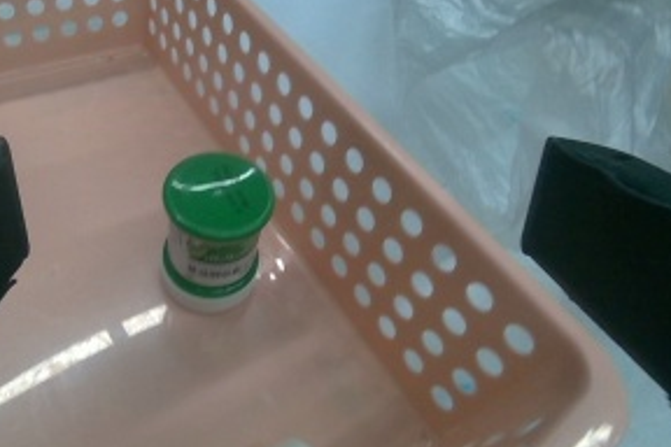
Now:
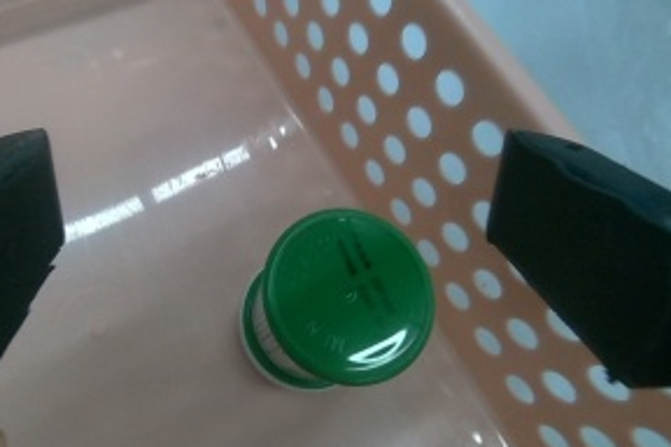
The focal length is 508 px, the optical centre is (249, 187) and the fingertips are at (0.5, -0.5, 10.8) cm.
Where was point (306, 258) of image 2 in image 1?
[192, 176]
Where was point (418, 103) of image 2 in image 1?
[272, 101]
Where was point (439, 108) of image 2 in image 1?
[281, 99]
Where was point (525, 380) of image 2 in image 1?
[388, 316]
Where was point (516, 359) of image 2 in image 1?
[379, 300]
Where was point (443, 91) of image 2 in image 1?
[281, 87]
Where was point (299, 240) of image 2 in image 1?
[187, 172]
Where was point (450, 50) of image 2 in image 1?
[281, 61]
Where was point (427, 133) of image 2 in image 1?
[280, 119]
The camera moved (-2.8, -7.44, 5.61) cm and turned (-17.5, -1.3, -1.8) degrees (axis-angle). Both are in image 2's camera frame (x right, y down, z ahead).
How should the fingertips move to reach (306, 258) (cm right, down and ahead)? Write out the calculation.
Same point in image 1: (192, 176)
Lens distortion: small
With the camera's turn undone = (192, 176) rotated by (17.5, 1.3, 1.8) degrees = (204, 13)
Parallax in y = 13 − 258 = -245 px
Pixels from centre = 13 − 187 = -174 px
Depth = (focal length × move down − pixels from centre × move ahead) ÷ parallax = (508 × (-7.44) − (-174) × 5.61) ÷ (-245) = (-3779.52 − (-976.14)) ÷ (-245) = -2803.38 ÷ (-245) = 11.4 cm
Right of the camera = (x − centre x) × depth ÷ focal length = (306 − 249) × 11.4 ÷ 508 = 1.3 cm
Down from the camera = (y − centre y) × depth ÷ focal length = (258 − 187) × 11.4 ÷ 508 = 1.6 cm
From the fingertips = (right, down, depth) − fingertips = (1.3, 1.6, 11.4) − (0.5, -0.5, 10.8) = (0.8, 2.1, 0.6) cm
Would closing now pinch that exact spot? no
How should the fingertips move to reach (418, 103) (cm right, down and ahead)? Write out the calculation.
Same point in image 1: (272, 101)
Lens distortion: small
With the camera's turn undone = (272, 101) rotated by (17.5, 1.3, 1.8) degrees = (292, -72)
Parallax in y = -72 − 103 = -175 px
Pixels from centre = -72 − 187 = -259 px
Depth = (focal length × move down − pixels from centre × move ahead) ÷ parallax = (508 × (-7.44) − (-259) × 5.61) ÷ (-175) = (-3779.52 − (-1452.99)) ÷ (-175) = -2326.53 ÷ (-175) = 13.3 cm
Right of the camera = (x − centre x) × depth ÷ focal length = (418 − 249) × 13.3 ÷ 508 = 4.4 cm
Down from the camera = (y − centre y) × depth ÷ focal length = (103 − 187) × 13.3 ÷ 508 = -2.2 cm
From the fingertips = (right, down, depth) − fingertips = (4.4, -2.2, 13.3) − (0.5, -0.5, 10.8) = (3.9, -1.7, 2.5) cm
Would closing now pinch that exact spot? no
